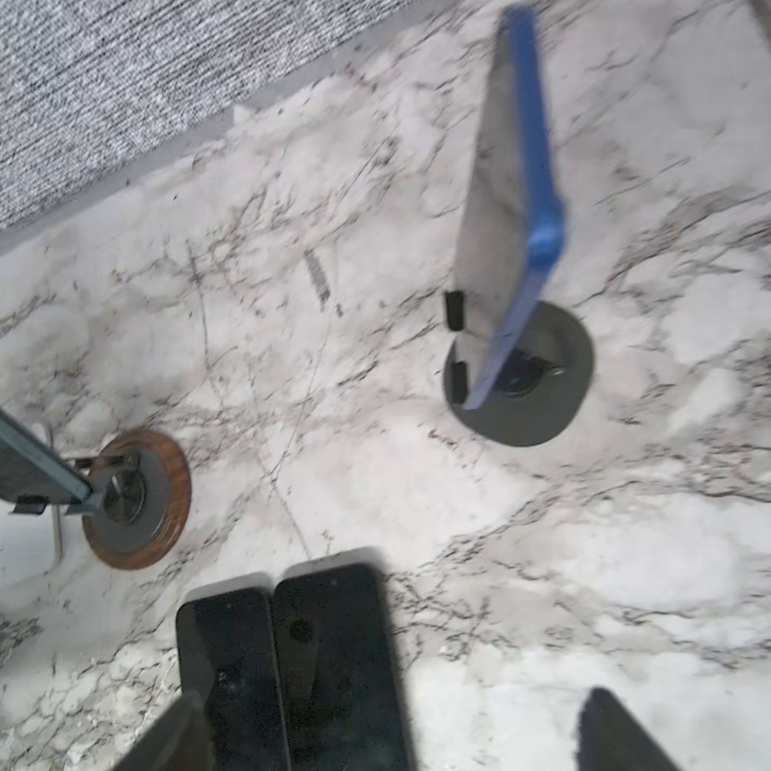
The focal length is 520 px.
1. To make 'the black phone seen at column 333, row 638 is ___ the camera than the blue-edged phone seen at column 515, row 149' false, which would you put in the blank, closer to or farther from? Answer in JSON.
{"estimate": "closer to"}
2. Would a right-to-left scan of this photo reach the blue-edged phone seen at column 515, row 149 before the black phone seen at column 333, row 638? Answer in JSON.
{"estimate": "yes"}
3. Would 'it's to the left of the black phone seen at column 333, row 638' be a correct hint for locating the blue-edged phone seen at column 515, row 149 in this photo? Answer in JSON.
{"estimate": "no"}
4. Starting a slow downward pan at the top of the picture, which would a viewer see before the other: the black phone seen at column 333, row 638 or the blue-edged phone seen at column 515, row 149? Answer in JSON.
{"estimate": "the blue-edged phone"}
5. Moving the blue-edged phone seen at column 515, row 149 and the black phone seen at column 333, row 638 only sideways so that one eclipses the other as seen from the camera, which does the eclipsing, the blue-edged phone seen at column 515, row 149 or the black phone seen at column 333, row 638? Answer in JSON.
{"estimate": "the blue-edged phone"}
